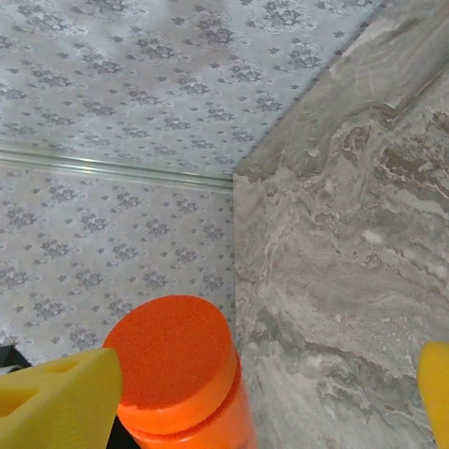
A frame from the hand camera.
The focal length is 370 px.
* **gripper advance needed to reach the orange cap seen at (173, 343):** 3.5 cm
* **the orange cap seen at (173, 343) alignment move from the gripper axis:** left by 3.5 cm, then down by 2.7 cm
